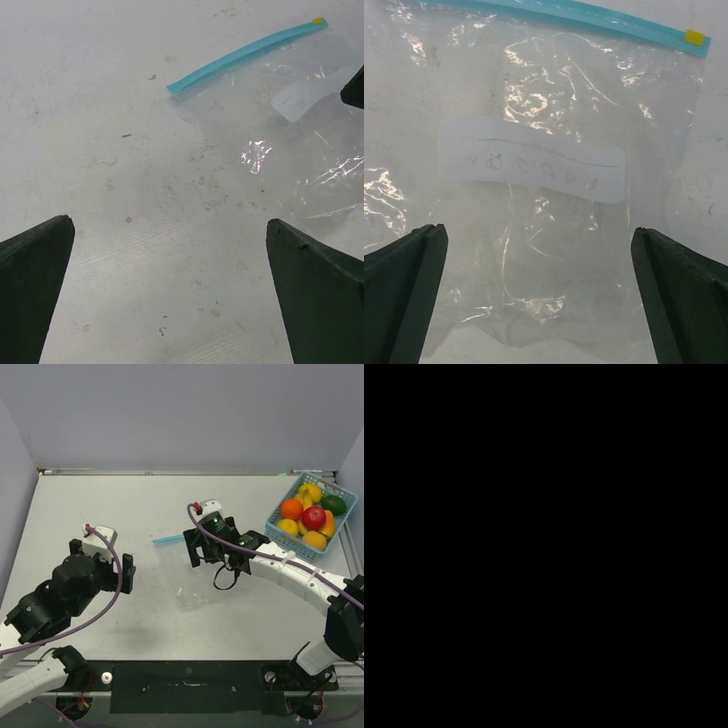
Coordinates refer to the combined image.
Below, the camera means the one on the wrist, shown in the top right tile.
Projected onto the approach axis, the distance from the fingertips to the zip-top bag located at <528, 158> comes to 11.2 cm.
